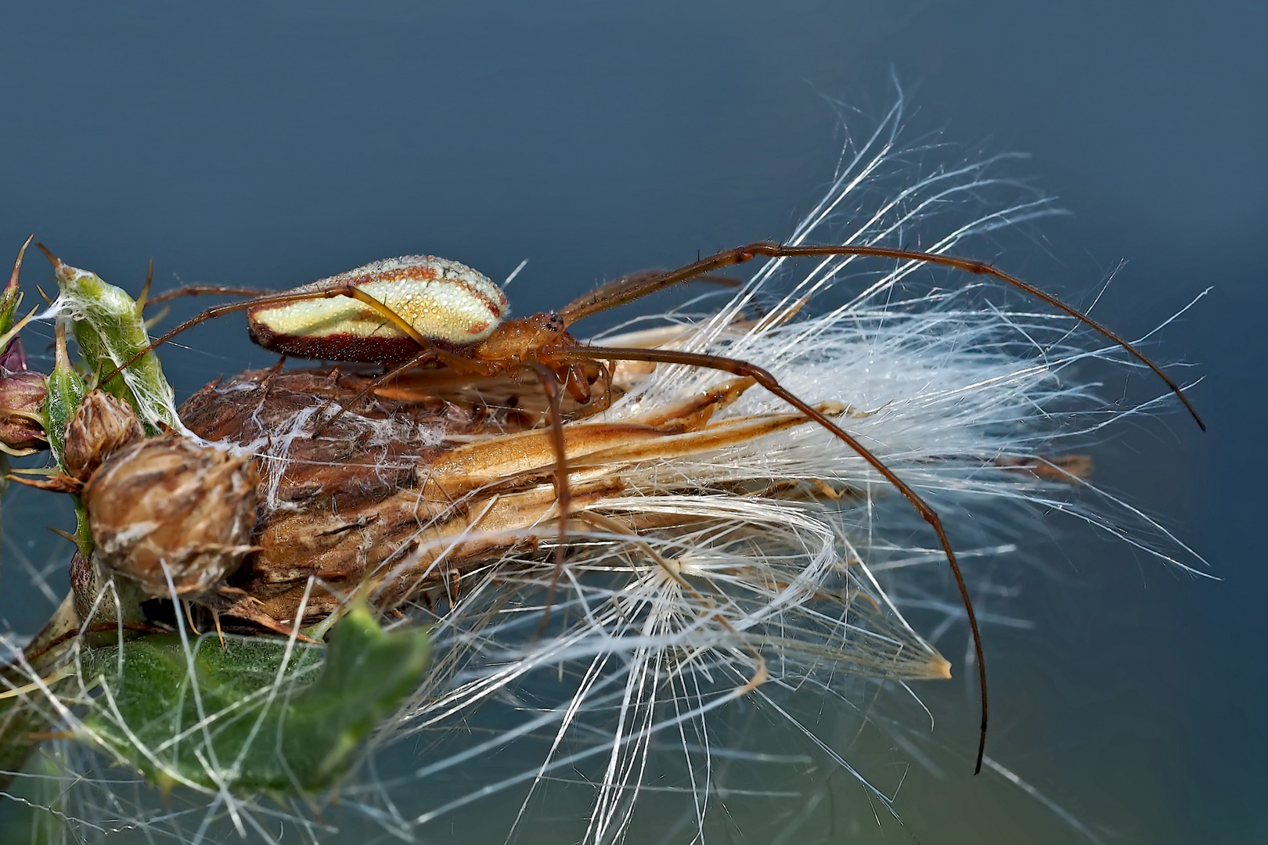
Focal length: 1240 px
Prompt: What is the distance between the camera and the green leaf at x=253, y=705? I need it in cm. A rough figure will do. Reply in plain English.
Response: About 3 cm from the camera.

Prompt: Checking: how far is the dried seed head at x=173, y=513 from my camera right now? I need it in cm. A rough figure will do. Reply in plain English.
Response: The depth is 3 cm.

Prompt: Range to the spider at x=552, y=355? I need it in cm. A rough figure will do. Reply in plain English.
Response: The depth is 4 cm.

